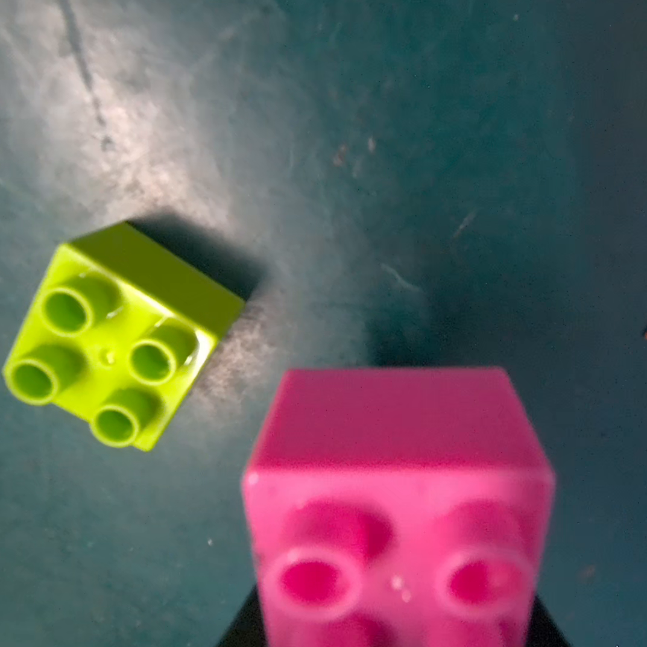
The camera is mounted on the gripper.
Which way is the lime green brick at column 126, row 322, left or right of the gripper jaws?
left
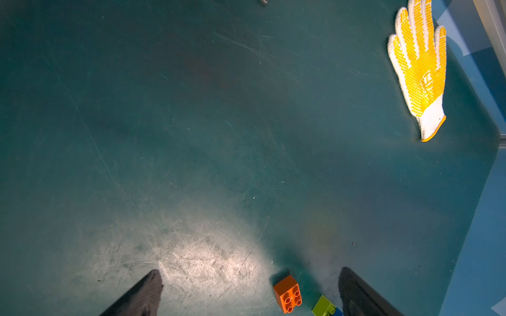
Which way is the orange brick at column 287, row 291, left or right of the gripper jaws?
right
